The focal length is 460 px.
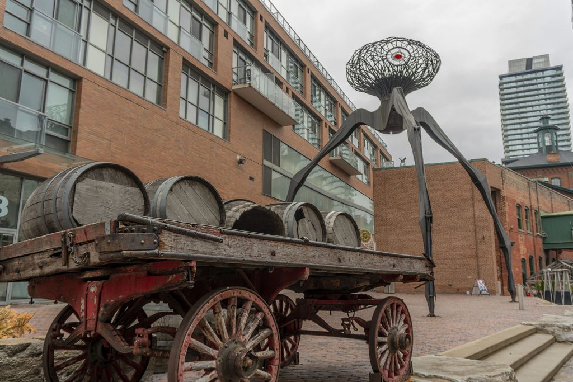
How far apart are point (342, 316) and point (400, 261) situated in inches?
328

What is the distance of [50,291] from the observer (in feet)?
10.5

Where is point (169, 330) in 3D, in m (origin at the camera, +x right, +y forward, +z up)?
(-0.76, 3.00, -0.91)

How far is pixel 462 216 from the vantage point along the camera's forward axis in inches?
1168

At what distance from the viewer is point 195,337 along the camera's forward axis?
11.0 feet

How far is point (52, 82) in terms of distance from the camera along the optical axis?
42.5 feet

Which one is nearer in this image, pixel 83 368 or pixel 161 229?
pixel 161 229

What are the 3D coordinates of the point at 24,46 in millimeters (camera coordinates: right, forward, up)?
(-6915, 12125, 3808)

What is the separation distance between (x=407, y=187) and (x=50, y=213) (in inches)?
1193

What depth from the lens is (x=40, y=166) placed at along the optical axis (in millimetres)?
12117

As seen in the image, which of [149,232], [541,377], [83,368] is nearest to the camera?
[149,232]

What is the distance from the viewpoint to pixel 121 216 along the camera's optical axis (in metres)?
2.34

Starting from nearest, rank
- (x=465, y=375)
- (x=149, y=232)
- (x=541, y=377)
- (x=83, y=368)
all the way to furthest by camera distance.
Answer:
(x=149, y=232)
(x=83, y=368)
(x=465, y=375)
(x=541, y=377)

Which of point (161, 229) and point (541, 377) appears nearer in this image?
point (161, 229)

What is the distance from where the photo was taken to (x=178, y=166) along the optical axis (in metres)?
16.5

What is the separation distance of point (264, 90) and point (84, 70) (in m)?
9.48

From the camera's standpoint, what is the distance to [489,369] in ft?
17.6

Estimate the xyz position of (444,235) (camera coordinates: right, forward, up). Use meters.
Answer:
(10.26, 29.95, -2.88)

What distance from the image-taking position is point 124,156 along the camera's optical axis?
1442 centimetres

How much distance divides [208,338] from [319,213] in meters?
3.51

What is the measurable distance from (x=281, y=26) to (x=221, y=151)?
11209 millimetres

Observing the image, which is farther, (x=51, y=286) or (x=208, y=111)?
(x=208, y=111)

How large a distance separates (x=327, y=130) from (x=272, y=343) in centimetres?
2994
